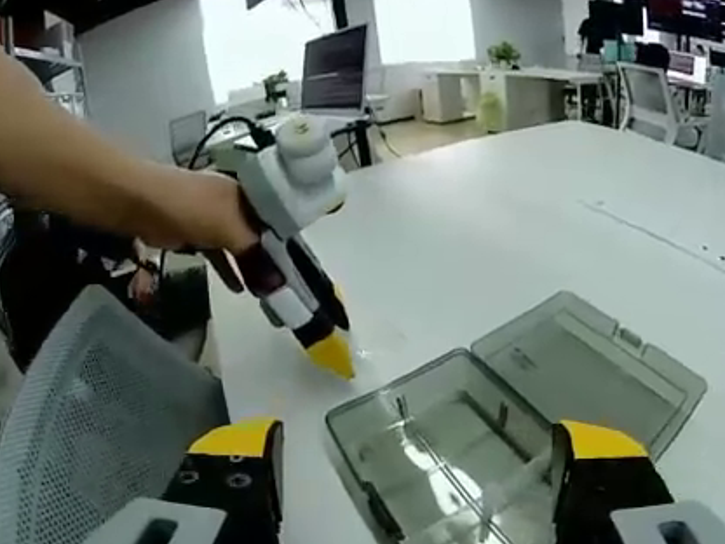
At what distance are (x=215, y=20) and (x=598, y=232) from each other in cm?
440.7

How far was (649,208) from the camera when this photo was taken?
18.61 inches

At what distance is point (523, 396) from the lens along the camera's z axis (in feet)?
0.762

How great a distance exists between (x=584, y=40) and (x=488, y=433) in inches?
183.84

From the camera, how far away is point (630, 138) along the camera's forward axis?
2.721ft

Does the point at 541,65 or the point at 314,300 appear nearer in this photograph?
the point at 314,300

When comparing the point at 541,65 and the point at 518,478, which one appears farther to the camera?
the point at 541,65

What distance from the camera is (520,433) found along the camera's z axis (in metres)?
0.222

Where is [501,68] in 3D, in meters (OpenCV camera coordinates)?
(1.517, -2.316, 3.496)

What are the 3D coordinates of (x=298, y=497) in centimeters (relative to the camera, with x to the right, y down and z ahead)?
(-5.0, 16.3, 22.8)

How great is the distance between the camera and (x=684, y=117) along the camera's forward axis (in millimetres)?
1391

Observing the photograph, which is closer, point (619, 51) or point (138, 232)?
point (138, 232)

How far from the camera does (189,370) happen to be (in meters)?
0.325

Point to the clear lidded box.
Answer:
(492,457)

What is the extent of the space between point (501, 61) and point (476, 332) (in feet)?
14.848

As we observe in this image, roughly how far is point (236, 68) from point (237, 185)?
4.184 metres

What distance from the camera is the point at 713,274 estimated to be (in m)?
0.307

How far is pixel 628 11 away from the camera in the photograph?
7.594 ft
